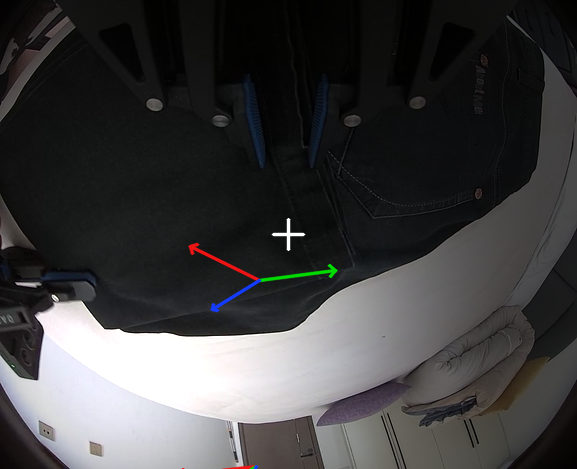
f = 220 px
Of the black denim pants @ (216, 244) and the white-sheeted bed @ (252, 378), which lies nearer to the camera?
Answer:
black denim pants
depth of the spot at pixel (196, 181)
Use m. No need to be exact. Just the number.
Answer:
0.12
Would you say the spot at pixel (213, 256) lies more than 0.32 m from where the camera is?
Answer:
Nope.
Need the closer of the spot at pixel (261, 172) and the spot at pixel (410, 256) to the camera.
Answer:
spot at pixel (261, 172)
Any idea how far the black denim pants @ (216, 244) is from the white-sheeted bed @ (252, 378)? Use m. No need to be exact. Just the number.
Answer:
0.28
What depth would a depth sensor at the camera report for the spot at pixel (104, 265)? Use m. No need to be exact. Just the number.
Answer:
0.14
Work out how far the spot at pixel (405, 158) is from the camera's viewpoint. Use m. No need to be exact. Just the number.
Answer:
0.14
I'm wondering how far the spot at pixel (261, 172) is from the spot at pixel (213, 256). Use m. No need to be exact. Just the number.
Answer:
0.07
